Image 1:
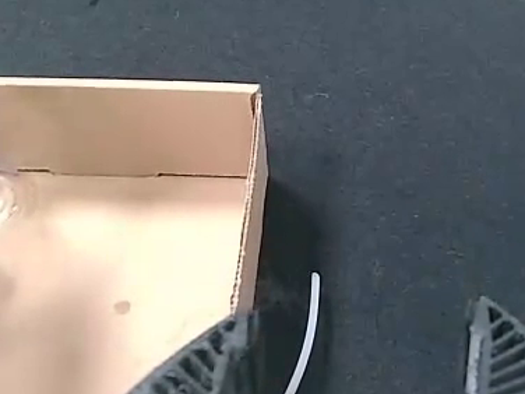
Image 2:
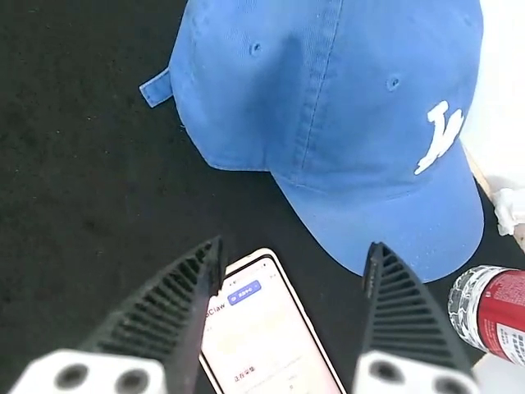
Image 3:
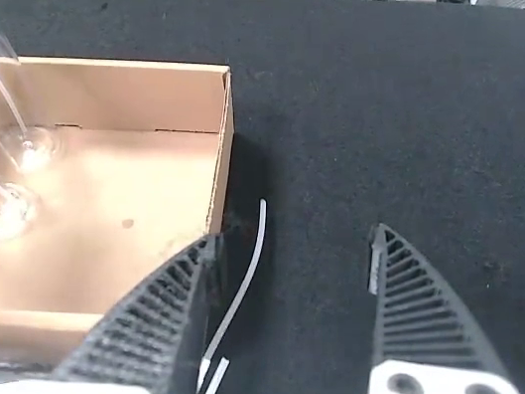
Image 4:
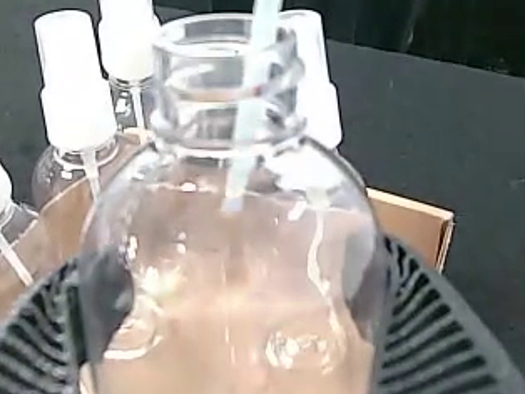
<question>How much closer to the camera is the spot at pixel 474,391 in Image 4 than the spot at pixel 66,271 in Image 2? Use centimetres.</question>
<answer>13.6</answer>
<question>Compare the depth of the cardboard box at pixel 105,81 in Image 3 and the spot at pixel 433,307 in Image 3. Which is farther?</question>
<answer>cardboard box at pixel 105,81 in Image 3</answer>
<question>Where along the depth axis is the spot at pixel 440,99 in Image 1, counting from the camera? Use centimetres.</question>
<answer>39.0</answer>
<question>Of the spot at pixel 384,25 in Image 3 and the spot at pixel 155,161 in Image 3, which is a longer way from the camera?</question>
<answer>spot at pixel 384,25 in Image 3</answer>
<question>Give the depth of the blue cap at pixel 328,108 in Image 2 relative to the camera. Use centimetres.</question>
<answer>17.6</answer>
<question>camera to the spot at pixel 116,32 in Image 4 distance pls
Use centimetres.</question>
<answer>26.7</answer>
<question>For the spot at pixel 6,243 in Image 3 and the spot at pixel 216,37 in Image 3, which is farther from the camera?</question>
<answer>spot at pixel 216,37 in Image 3</answer>
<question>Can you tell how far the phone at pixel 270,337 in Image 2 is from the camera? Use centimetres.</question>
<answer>24.0</answer>
